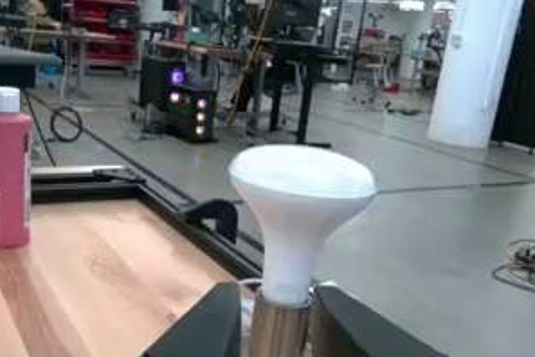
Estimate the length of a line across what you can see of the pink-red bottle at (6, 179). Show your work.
Actual size ≈ 16.4 cm
Endpoints: (6, 87), (6, 246)
Size in pixels = 246 − 87 = 159 px
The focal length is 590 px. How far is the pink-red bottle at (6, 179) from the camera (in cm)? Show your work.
Distance from the camera = focal length × actual size ÷ size in pixels = 590 × 16.4 ÷ 159 = 60.9 cm
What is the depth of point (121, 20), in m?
5.727
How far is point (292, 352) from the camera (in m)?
0.394
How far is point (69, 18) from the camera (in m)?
5.633
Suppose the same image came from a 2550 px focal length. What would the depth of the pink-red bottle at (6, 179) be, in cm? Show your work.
Distance from the camera = focal length × actual size ÷ size in pixels = 2550 × 16.4 ÷ 159 = 263.0 cm
